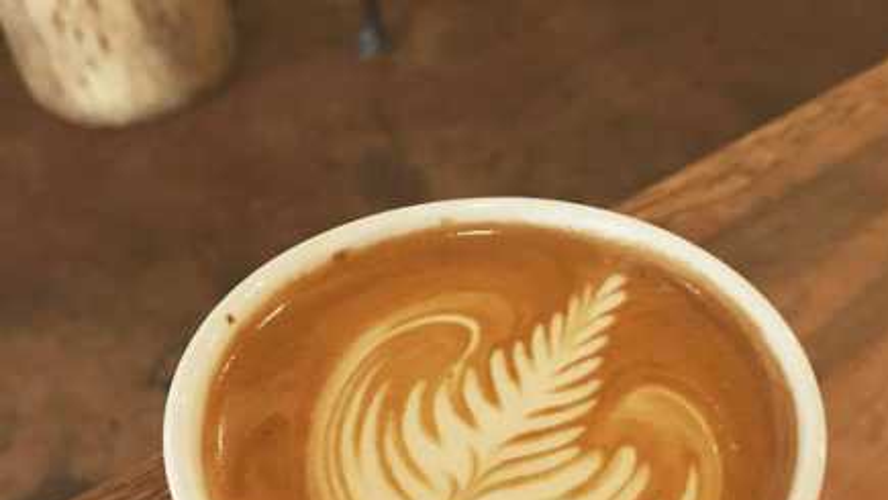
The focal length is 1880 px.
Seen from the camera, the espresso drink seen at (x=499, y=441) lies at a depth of 11.3 in.
